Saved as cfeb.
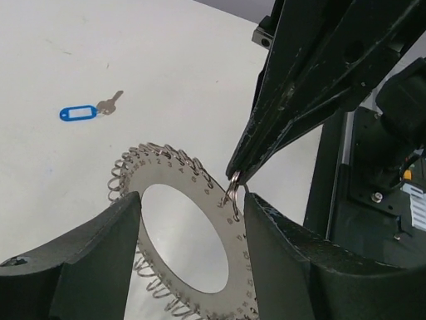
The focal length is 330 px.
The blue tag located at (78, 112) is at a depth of 430 mm.
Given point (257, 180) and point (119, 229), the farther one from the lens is point (257, 180).
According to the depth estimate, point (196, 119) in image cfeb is 469 mm from the camera.
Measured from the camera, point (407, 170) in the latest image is 495 mm away.
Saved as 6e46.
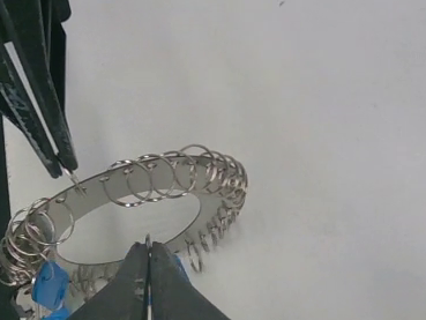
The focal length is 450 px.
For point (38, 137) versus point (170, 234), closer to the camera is point (38, 137).
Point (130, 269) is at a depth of 116 mm.
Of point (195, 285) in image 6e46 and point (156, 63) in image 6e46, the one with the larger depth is point (156, 63) in image 6e46.
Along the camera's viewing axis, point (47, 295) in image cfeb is 55 mm out.
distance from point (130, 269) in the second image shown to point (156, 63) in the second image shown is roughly 316 mm
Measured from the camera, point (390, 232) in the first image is 417 mm away.
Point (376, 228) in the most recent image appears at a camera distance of 336 mm.
